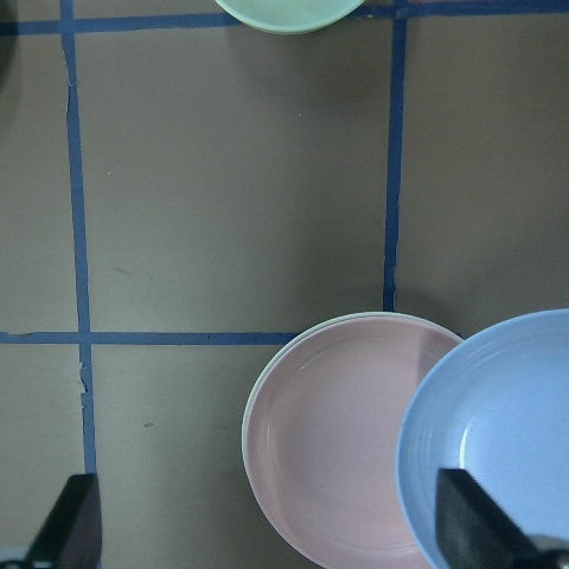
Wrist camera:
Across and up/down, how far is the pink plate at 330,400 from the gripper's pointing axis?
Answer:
7.1 cm right / 6.3 cm down.
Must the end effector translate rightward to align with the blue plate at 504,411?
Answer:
Yes.
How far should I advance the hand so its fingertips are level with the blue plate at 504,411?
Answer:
About 20.0 cm.
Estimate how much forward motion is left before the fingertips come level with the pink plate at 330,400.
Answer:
About 26.9 cm.
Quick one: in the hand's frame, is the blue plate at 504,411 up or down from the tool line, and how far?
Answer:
4.8 cm down.
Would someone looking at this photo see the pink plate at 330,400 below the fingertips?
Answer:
No.
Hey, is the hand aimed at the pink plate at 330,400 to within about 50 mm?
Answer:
No.
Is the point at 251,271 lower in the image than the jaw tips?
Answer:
No.
